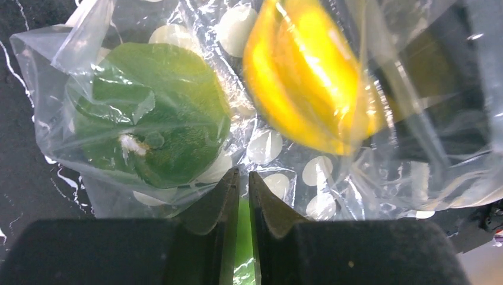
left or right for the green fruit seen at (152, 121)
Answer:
Left, that's it.
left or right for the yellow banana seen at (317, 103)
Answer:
Right, that's it.
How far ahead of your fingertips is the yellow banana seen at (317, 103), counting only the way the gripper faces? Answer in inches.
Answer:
The yellow banana seen at (317, 103) is 0.7 in ahead.
